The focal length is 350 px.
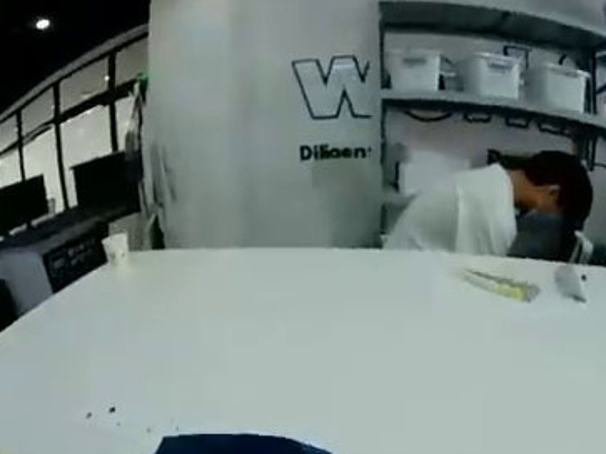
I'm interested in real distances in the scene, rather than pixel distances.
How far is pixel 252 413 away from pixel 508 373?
296 millimetres

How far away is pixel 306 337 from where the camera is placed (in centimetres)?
45.2

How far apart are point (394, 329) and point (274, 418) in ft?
0.71

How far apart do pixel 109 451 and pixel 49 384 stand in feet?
0.63

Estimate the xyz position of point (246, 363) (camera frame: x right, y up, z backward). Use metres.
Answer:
(-0.071, -0.163, -0.405)

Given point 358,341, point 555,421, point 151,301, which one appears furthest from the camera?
point 151,301

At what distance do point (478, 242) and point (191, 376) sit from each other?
82.7 cm

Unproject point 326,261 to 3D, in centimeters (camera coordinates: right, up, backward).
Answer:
(4.9, -7.1, -73.3)

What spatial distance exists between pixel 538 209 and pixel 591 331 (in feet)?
2.10

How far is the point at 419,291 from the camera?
564mm

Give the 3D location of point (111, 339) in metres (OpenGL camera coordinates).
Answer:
(-0.307, -0.160, -0.480)

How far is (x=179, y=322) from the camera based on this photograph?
1.697 feet

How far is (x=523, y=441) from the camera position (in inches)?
9.25

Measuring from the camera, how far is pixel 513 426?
0.26 meters

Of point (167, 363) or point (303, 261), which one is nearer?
point (167, 363)

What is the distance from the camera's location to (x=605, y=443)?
200 mm

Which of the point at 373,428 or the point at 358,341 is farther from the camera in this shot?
the point at 358,341

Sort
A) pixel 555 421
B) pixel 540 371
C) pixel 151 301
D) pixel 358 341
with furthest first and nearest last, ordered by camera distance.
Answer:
pixel 151 301 → pixel 358 341 → pixel 540 371 → pixel 555 421

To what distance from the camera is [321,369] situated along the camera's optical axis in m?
0.38

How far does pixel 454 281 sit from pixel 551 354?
0.825 ft

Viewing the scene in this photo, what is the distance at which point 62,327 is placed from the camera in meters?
0.53

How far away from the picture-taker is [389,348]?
0.41 metres
